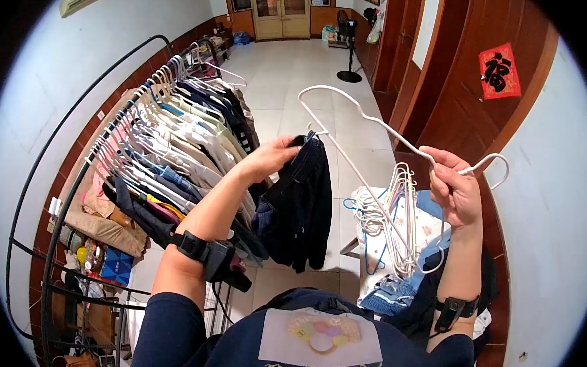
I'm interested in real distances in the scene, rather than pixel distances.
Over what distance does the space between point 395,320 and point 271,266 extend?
104.8cm

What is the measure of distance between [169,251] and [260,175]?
200 millimetres

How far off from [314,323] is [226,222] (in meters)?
0.213

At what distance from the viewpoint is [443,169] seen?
0.730 ft

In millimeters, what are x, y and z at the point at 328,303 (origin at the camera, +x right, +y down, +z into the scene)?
(69, 236, 352)

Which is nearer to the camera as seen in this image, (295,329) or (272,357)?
(272,357)

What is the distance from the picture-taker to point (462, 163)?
8.49 inches

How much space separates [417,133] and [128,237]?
3.002 m

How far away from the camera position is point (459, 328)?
0.188 metres

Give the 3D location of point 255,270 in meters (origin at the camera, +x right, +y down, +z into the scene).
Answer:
(-0.291, 0.655, 1.433)

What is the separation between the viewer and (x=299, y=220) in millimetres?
453

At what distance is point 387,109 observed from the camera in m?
2.056

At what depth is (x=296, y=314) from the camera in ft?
0.803

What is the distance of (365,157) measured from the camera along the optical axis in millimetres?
1990

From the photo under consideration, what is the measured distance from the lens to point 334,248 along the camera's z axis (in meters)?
1.447

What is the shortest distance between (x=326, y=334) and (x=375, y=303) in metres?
0.432

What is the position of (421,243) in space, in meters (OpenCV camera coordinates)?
(0.525, 0.238, 0.693)

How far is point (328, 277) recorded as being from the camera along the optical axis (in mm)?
1347

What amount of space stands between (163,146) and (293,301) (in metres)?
0.506
